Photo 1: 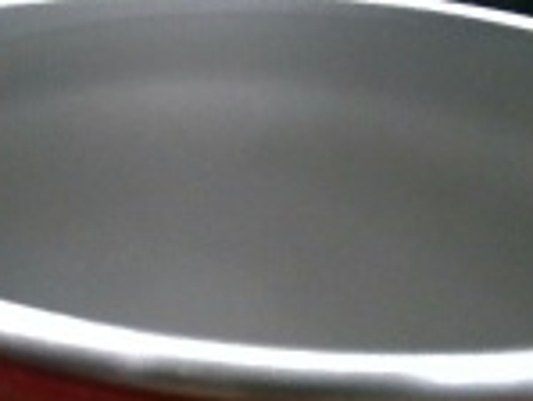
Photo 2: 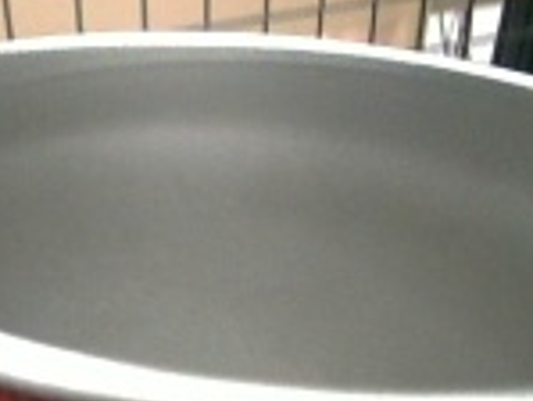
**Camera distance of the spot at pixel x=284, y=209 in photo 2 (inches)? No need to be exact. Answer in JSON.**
{"answer_in": 6}

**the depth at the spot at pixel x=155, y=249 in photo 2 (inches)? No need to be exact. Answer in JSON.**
{"answer_in": 6}

